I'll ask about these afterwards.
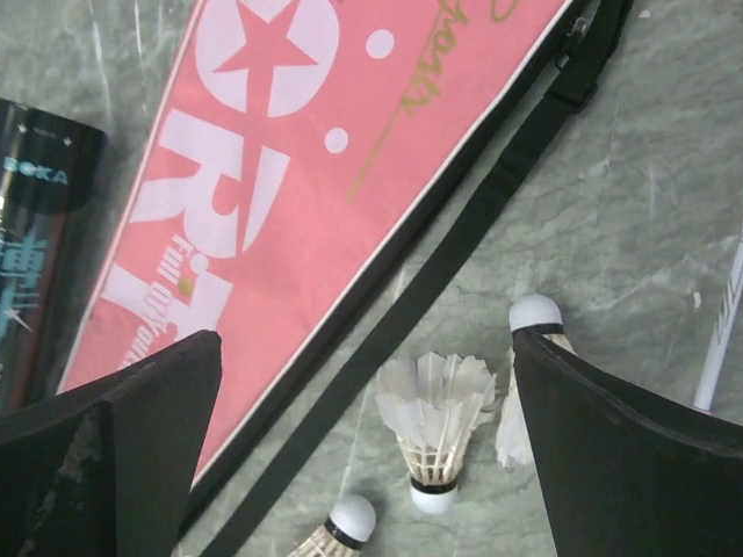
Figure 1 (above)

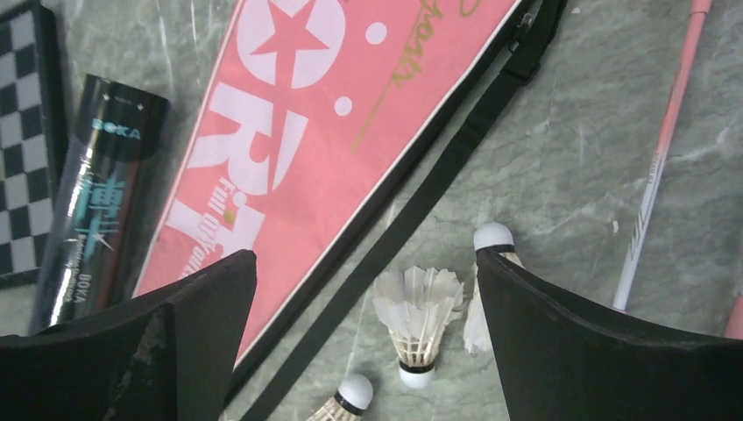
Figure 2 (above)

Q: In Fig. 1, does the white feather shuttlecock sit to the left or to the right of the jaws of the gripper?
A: right
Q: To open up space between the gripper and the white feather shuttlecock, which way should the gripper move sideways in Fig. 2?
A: left
